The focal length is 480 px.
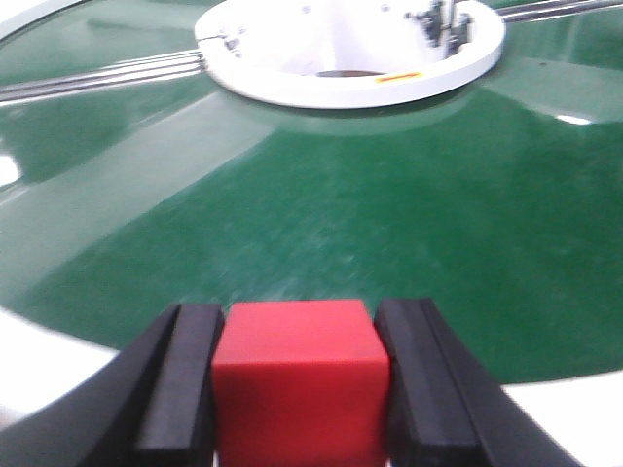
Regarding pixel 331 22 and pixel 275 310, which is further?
pixel 331 22

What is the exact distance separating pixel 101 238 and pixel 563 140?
0.585 m

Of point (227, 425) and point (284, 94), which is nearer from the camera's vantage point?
point (227, 425)

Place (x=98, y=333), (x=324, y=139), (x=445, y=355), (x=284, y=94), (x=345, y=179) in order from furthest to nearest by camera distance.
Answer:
1. (x=284, y=94)
2. (x=324, y=139)
3. (x=345, y=179)
4. (x=98, y=333)
5. (x=445, y=355)

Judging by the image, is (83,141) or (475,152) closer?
(475,152)

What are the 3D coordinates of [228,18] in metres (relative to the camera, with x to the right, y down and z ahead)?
(-0.160, -0.426, 1.063)

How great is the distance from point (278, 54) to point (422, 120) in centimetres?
62.8

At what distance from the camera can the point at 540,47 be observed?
866mm

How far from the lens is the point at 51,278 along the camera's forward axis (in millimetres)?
498

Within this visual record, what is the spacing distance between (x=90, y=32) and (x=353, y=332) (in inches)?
47.85

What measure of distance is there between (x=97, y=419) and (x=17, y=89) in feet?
3.186

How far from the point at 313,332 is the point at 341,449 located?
0.024 meters

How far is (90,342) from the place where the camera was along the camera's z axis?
0.431 m

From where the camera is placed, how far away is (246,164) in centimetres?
64.1

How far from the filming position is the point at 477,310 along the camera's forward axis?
0.428m

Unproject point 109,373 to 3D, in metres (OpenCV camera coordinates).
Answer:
(-0.035, 0.030, 0.089)

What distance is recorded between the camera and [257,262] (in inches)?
19.49

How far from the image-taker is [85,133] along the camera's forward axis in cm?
74.1

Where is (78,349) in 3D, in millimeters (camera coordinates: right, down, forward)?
(-176, 109, 382)

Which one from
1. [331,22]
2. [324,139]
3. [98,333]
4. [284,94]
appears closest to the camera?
[98,333]

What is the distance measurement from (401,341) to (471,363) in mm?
14

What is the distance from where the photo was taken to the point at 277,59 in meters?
1.223

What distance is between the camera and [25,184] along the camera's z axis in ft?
2.109
